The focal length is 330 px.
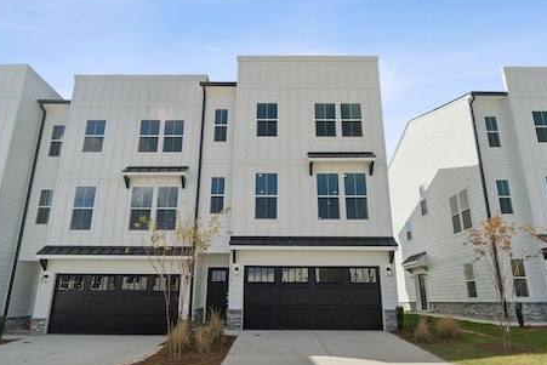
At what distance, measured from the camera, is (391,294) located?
41.8ft

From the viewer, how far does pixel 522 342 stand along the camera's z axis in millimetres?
9436

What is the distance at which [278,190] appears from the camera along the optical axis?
47.2 feet

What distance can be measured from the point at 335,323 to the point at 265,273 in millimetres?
3489

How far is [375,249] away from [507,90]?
11035 millimetres

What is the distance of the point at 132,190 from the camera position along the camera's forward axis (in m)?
15.3

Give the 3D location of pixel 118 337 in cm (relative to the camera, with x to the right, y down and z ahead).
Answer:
(-596, 606, 1296)

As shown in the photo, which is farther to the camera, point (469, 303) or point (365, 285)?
point (469, 303)

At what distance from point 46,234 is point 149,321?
6311 millimetres

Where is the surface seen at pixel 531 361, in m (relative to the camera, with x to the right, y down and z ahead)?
(6.23, 4.32, 7.23)

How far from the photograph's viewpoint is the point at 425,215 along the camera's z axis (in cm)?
2073

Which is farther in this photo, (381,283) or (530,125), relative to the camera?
(530,125)

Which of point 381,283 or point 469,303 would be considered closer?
point 381,283

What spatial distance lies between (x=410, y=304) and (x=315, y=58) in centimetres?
1827

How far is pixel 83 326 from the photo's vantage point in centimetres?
1391

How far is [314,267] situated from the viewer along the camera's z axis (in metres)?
13.4

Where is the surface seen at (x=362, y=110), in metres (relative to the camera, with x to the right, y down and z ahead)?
(4.18, -3.28, 15.35)

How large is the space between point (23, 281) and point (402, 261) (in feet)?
75.6

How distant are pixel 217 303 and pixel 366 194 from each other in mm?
8224

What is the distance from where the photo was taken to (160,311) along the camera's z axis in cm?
1382

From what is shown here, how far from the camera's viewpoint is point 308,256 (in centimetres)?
1350
